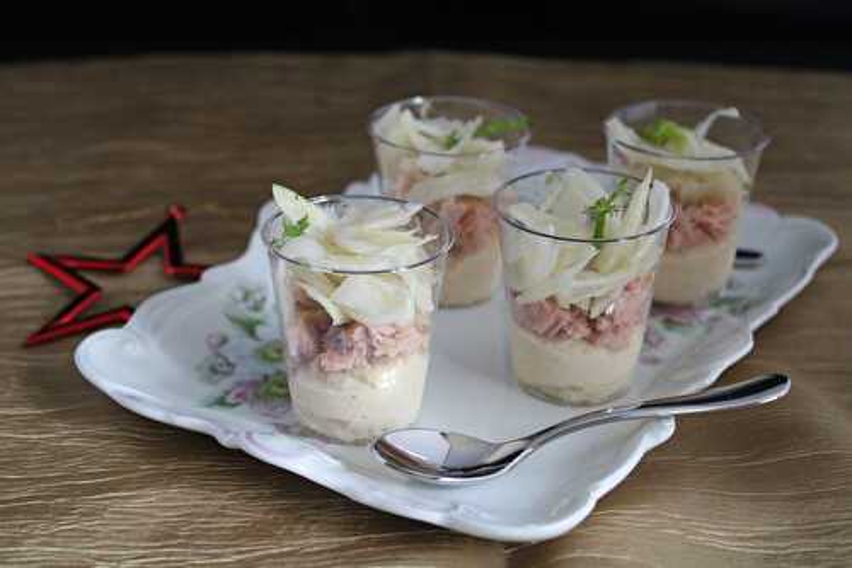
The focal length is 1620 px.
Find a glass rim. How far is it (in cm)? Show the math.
Location: (392, 270)
Endpoints: (261, 237), (454, 237)
Size in the image = 454 - 261 = 193 px
Actual size: about 5.7 cm
Distance from the camera = focal length * actual size / size in the image = 1620 * 5.7 / 193 = 47.8 cm
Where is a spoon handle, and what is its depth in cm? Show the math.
Location: (675, 405)
Endpoints: (525, 439), (788, 384)
Size in the image = sqrt((788 - 525)^2 + (439 - 384)^2) = 269 px
Actual size: about 7.8 cm
Distance from the camera = focal length * actual size / size in the image = 1620 * 7.8 / 269 = 47.0 cm
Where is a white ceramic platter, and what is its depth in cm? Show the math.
Location: (464, 384)
Endpoints: (101, 389), (745, 353)
Size in the image = sqrt((745 - 101)^2 + (389 - 353)^2) = 645 px
Actual size: about 20.0 cm
Distance from the camera = focal length * actual size / size in the image = 1620 * 20.0 / 645 = 50.2 cm
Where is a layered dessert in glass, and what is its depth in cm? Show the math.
Location: (355, 306)
Endpoints: (351, 197), (358, 439)
Size in the image = sqrt((358 - 351)^2 + (439 - 197)^2) = 242 px
Actual size: about 7.0 cm
Distance from the camera = focal length * actual size / size in the image = 1620 * 7.0 / 242 = 46.9 cm
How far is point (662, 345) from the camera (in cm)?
53.8
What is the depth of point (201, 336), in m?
0.524
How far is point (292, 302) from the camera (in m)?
0.468
